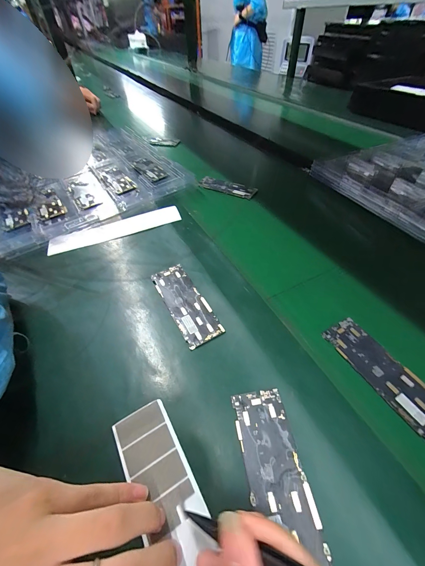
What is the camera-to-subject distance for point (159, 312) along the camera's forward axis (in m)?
0.301

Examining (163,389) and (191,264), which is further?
(191,264)

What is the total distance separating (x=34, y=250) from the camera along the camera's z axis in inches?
14.97

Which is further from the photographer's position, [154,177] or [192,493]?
[154,177]

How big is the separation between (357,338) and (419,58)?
102.2 cm

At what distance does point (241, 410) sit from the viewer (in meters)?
0.221

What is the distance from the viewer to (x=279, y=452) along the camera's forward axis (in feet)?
0.652

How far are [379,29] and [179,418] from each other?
1288 mm

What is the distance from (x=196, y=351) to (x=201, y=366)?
1.7 cm

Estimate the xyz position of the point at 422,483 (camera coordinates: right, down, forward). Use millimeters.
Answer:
(156, 149, 182)

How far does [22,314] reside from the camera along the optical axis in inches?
11.63

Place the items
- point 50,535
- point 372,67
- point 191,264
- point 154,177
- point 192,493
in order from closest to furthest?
1. point 50,535
2. point 192,493
3. point 191,264
4. point 154,177
5. point 372,67

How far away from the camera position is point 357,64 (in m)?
0.952

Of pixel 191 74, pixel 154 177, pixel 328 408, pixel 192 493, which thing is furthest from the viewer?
pixel 191 74

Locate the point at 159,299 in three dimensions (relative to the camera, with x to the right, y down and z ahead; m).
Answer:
(-0.068, 0.020, 0.312)

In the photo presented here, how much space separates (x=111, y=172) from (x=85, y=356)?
0.412m

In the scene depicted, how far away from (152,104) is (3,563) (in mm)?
1411

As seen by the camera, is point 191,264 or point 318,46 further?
point 318,46

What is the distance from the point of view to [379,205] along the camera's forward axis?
39.9cm

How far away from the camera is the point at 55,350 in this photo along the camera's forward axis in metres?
0.274

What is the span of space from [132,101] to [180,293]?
1345mm

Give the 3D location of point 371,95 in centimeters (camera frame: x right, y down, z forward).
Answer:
(49.1, -58.2, 76.0)

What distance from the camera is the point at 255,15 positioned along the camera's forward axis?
1.886 meters
